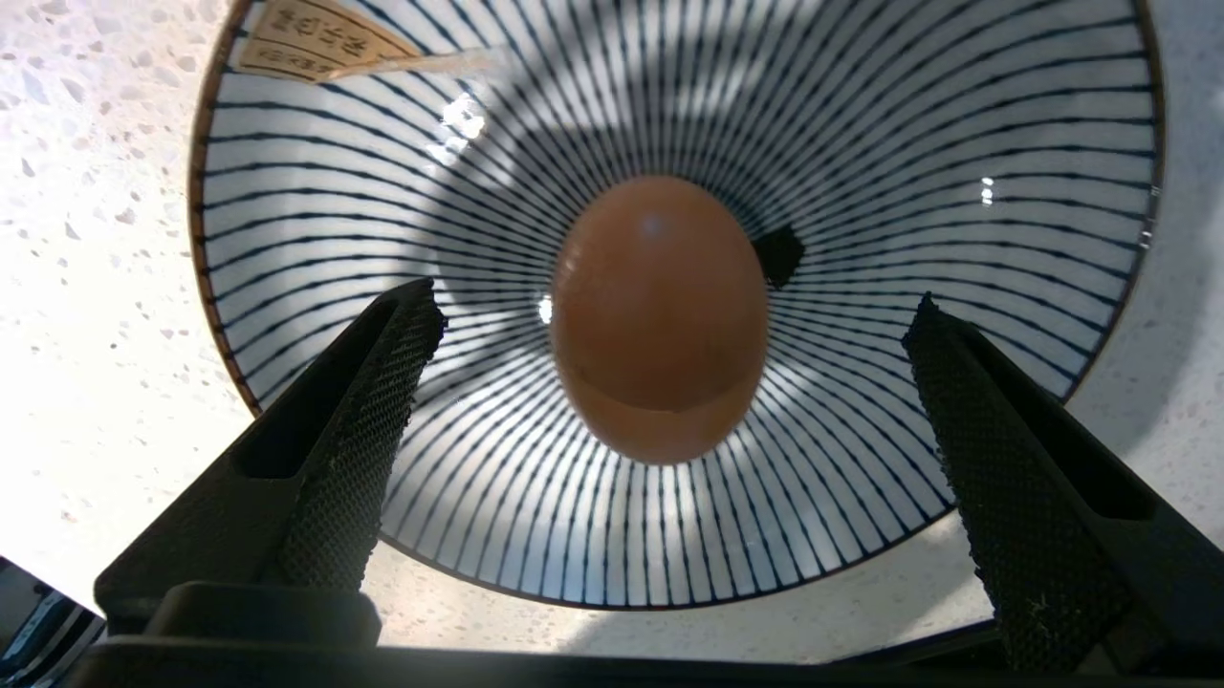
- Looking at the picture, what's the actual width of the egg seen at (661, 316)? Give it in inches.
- 1.6 inches
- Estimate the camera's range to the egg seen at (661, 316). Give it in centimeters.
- Close to 10.8 centimeters.
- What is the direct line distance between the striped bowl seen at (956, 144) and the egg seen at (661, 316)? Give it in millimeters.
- I get 73 millimeters.
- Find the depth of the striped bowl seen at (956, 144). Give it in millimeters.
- About 124 millimeters from the camera.
